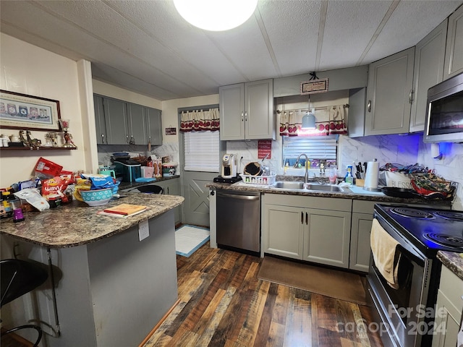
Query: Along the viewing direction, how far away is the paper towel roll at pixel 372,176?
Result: 2.10 m
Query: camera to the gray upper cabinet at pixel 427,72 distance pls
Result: 1.72 m
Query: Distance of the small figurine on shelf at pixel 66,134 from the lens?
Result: 1.91 m
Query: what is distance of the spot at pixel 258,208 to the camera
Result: 2.34 m
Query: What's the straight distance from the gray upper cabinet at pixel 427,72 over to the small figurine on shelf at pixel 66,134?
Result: 2.84 m
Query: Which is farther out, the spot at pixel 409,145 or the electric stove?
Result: the spot at pixel 409,145
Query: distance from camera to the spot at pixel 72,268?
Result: 1.25 m
